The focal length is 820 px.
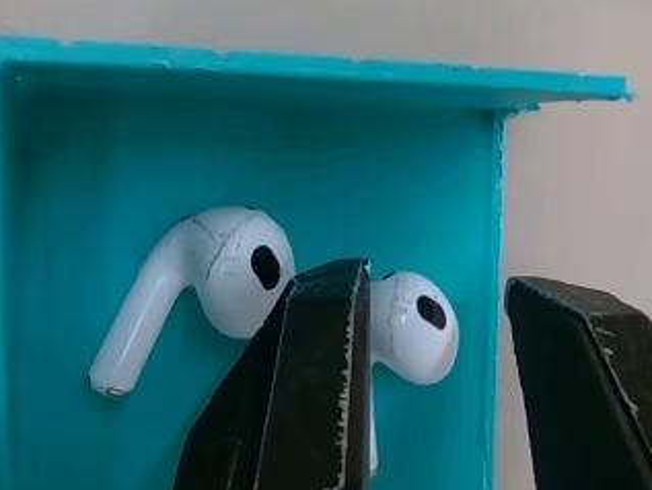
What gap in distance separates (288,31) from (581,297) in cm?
5.2

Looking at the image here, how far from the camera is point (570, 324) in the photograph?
7.7 centimetres

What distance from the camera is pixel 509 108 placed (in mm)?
114

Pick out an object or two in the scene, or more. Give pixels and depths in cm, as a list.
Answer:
- earbuds (408,326): 9.9 cm

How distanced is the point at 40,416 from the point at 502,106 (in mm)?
71

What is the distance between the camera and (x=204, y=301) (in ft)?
0.319

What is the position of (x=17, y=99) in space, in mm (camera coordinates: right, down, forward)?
(-34, -16, 91)

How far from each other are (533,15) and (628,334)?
6.4 centimetres

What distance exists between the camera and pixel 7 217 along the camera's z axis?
7.6 centimetres

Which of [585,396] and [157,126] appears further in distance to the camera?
[157,126]

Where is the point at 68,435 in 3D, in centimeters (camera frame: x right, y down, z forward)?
(-3.0, 2.2, 9.8)

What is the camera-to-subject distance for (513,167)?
0.121 meters

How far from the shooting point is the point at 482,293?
0.122 metres

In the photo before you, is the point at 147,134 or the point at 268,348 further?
the point at 147,134

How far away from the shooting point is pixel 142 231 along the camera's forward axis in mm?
100

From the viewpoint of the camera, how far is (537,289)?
0.293 ft

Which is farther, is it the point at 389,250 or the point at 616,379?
the point at 389,250
